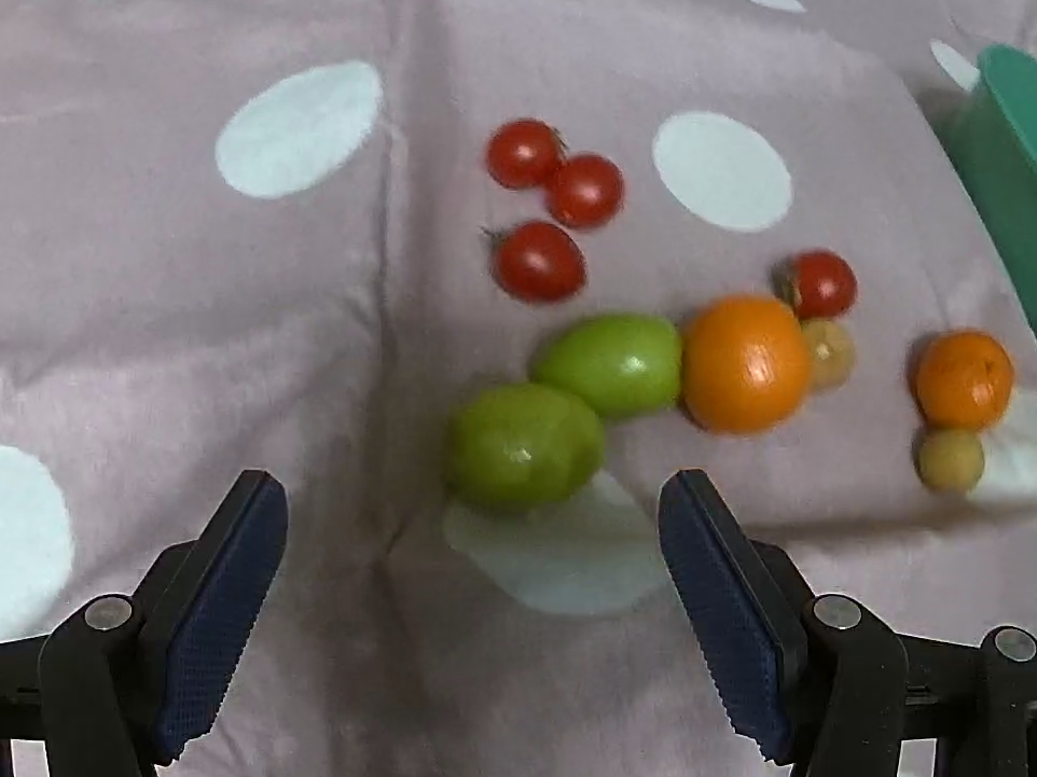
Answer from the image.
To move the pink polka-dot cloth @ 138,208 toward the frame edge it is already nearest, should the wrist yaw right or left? Right.
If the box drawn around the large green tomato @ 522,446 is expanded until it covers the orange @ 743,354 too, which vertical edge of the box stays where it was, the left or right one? Left.
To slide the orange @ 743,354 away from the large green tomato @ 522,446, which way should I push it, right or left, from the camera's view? Right.
